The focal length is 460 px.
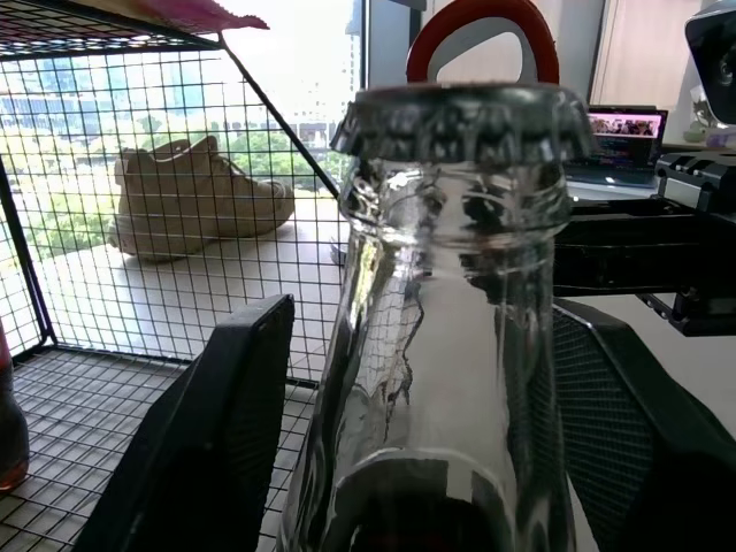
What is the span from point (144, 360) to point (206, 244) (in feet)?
0.840

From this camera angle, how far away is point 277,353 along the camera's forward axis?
7.9 cm

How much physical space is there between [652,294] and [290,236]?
0.500 meters

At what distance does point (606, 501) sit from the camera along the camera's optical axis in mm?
66

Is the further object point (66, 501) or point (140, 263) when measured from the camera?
point (140, 263)

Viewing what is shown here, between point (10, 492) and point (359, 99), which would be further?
point (10, 492)

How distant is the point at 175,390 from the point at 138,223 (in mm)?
478

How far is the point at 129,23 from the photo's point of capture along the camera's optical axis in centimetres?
17.6

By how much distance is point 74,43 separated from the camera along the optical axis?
21.7 cm

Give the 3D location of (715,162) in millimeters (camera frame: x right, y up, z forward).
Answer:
(98, 32, 126)

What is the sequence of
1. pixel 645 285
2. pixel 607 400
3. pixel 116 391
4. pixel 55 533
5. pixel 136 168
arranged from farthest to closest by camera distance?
pixel 136 168 → pixel 116 391 → pixel 55 533 → pixel 645 285 → pixel 607 400

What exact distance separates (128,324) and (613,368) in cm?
37.3

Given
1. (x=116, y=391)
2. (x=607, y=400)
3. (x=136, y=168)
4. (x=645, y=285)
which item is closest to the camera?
(x=607, y=400)

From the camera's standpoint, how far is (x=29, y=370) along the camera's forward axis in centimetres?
30.2

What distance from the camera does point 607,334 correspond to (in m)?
0.073

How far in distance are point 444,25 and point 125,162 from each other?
0.448 m

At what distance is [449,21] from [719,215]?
0.090m

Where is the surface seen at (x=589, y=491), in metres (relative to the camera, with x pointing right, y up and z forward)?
(0.034, -0.034, 0.069)

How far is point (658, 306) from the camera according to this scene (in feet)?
0.453

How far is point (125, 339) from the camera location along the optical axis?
1.111 feet

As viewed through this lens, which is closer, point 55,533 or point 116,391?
point 55,533

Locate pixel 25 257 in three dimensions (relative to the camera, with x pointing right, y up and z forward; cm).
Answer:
(-24.5, 1.3, 31.9)

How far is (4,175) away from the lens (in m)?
0.299
